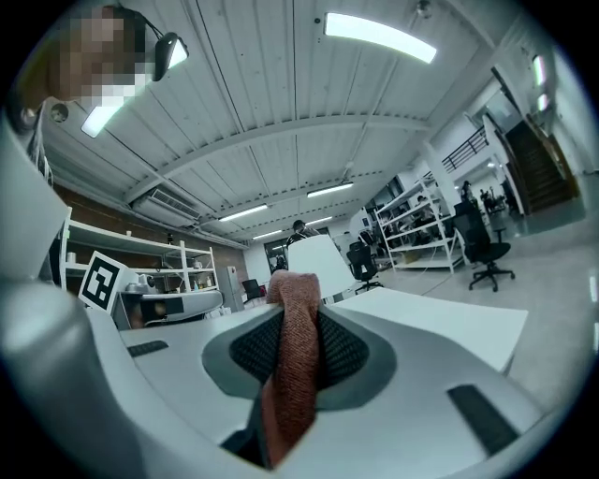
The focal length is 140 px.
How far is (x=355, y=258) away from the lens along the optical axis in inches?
112.32

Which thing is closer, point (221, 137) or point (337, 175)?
point (221, 137)

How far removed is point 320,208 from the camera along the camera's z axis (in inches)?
201.57

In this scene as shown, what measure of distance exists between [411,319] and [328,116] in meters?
2.378

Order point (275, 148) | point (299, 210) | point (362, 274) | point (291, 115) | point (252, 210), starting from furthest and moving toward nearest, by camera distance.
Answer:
point (299, 210), point (252, 210), point (362, 274), point (275, 148), point (291, 115)

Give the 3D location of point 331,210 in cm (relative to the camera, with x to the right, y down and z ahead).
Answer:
(112.4, -92.4, 505.8)

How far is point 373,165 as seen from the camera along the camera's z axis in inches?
124.80

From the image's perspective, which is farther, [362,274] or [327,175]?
[327,175]

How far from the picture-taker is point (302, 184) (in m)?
3.437

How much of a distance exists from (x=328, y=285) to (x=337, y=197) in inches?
182.23

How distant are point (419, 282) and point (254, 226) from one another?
5.052m

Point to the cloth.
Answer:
[292,349]

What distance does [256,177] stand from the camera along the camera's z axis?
105.94 inches

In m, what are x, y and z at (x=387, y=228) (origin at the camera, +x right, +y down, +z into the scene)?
(2.594, -0.222, 3.838)

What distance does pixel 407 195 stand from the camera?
2774 millimetres

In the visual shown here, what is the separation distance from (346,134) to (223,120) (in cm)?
193.8

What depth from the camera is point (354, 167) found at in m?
3.177

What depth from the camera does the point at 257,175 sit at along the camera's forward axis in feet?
8.653
